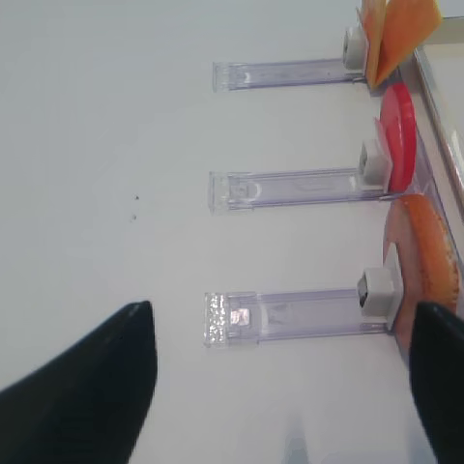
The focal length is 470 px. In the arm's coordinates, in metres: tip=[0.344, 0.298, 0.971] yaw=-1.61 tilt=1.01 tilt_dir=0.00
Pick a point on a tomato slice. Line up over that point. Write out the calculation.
Tomato slice: at (397, 116)
Going straight down, the gripper lands at: (302, 456)
Gap right in the image ≈ 0.077 m
Gap up in the image ≈ 0.203 m
Image right, in the arm's axes = (cos(yaw), sin(yaw)) = (cos(-1.61), sin(-1.61)) = (-0.039, -0.999)
Image up, in the arm's axes = (-sin(yaw), cos(yaw)) = (0.999, -0.039)
Move = gap right × image right + gap up × image up = 0.077 × (-0.039, -0.999) + 0.203 × (0.999, -0.039) = (0.200, -0.085) m
New position = tip + move = (0.344, 0.298) + (0.200, -0.085) = (0.544, 0.213) m
Length of the move = √(0.200² + (-0.085)²) = 0.217 m
Lined up before the move (within 0.02 m)? 0.217 ≥ 0.02, so no
